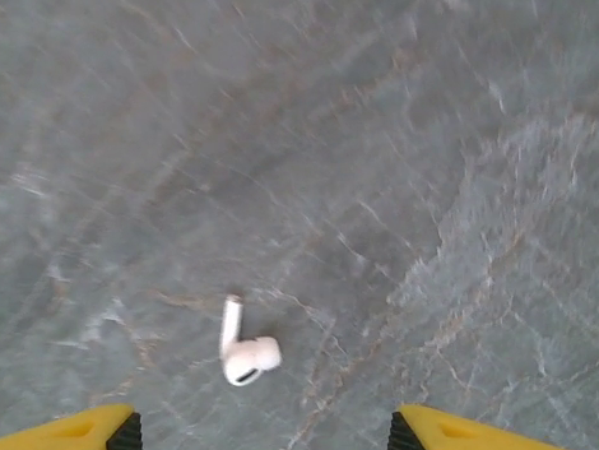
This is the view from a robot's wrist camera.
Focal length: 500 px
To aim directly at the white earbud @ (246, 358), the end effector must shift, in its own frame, down.
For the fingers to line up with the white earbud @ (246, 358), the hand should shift 0.7 cm left.
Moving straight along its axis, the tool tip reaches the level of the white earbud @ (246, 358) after 8.0 cm.
